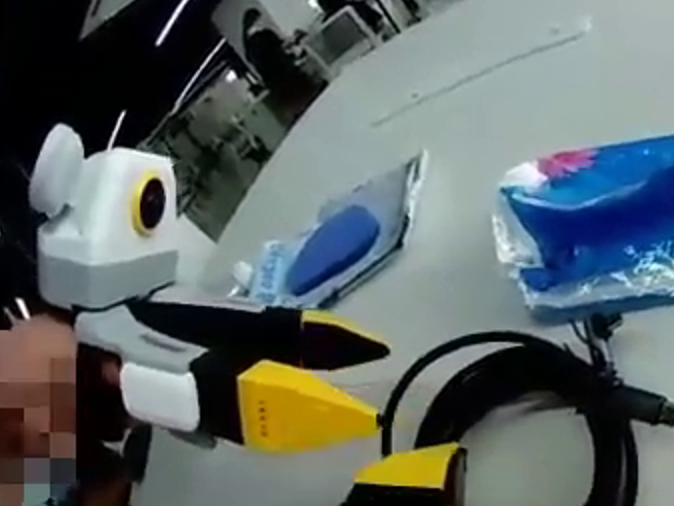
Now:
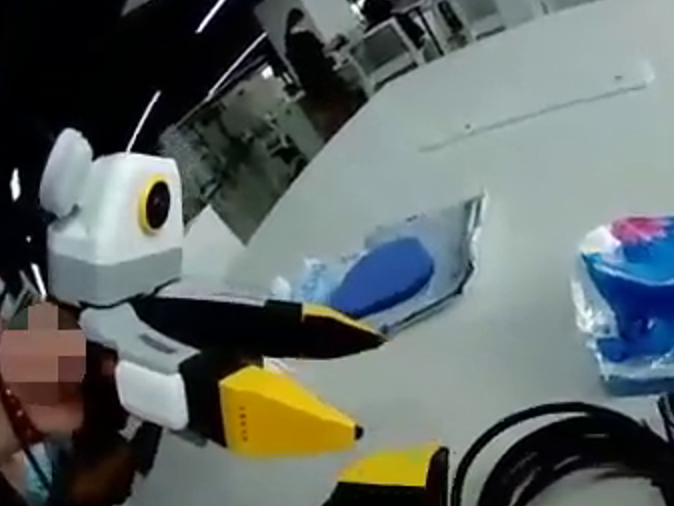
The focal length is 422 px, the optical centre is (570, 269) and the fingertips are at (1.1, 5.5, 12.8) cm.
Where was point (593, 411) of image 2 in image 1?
[516, 339]
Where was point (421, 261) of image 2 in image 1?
[367, 225]
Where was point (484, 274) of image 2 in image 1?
[423, 228]
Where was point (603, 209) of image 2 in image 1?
[534, 151]
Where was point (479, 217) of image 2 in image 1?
[417, 174]
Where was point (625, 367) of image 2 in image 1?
[550, 295]
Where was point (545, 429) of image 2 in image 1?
[474, 365]
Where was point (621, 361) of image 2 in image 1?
[546, 289]
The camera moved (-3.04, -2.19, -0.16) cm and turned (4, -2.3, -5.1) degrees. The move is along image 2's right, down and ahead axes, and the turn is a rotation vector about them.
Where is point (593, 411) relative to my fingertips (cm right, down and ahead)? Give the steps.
In image 1: (516, 339)
Lens distortion: small
Without the rotation = (516, 339) rotated by (-4, 2.3, 5.1) degrees = (525, 365)
Parallax in x = 525 - 593 = -68 px
Pixels from centre = 525 - 570 = -45 px
Depth = (focal length · move right - pixels from centre · move ahead) / parallax = (422 · (-3.04) - (-45) · (-0.16)) / (-68) = (-1282.88 - 7.2) / (-68) = -1290.08 / (-68) = 19.0 cm
Right of the camera ≈ 1.1 cm
Down from the camera ≈ 6.6 cm
From the fingertips = (right, down, depth) - fingertips = (1.1, 6.6, 19.0) - (1.1, 5.5, 12.8) = (0.0, 1.1, 6.2) cm
Is that point where the fingertips would close? no
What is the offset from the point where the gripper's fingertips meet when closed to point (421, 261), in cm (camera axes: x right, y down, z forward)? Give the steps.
In image 1: (367, 225)
Lens distortion: too large to triangulate
Depth ≈ 32.5 cm
Right of the camera ≈ -12.0 cm
Down from the camera ≈ -0.7 cm
From the fingertips = (right, down, depth) - fingertips = (-12.0, -0.7, 32.5) - (1.1, 5.5, 12.8) = (-13.1, -6.2, 19.7) cm
Is that point where the fingertips would close? no
